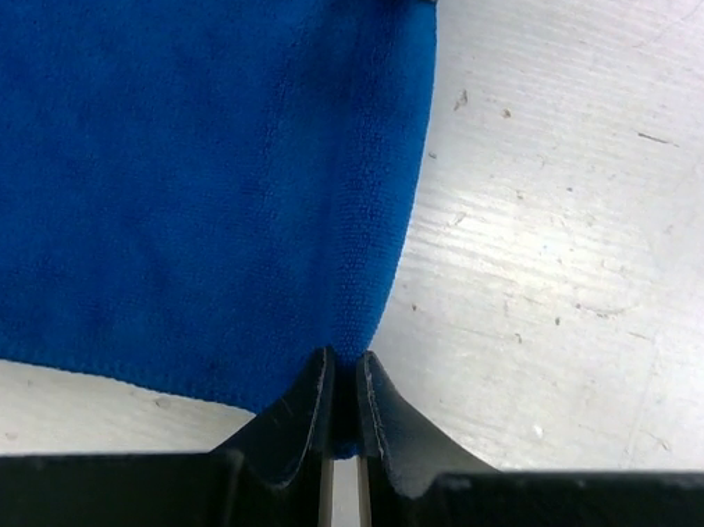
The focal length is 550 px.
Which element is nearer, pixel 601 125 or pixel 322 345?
pixel 322 345

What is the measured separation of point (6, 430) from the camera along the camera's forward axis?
170 mm

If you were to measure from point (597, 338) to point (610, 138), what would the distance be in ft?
0.211

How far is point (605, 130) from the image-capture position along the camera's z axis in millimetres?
177

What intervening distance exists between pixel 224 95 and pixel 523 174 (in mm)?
96

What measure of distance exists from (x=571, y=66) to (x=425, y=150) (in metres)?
0.054

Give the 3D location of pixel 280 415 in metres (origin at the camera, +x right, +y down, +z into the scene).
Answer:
(-0.013, 0.027, 0.096)

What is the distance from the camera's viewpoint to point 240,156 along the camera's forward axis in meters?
0.167

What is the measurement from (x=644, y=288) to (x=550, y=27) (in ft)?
0.292

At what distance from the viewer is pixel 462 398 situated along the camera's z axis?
0.172m

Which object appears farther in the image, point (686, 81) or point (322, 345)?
point (686, 81)

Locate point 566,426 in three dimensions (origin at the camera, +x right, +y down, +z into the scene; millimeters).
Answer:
(69, 52, 172)

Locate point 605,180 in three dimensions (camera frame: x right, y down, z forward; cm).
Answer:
(8.1, -2.7, 17.6)

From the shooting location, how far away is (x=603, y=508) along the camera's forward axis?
31 millimetres

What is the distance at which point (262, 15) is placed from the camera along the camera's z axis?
0.555ft

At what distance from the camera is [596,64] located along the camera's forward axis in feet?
0.586

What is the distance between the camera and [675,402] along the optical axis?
17.3 centimetres

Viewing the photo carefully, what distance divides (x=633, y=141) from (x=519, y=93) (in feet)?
0.130

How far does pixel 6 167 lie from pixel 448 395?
154mm

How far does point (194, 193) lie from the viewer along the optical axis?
0.167 metres
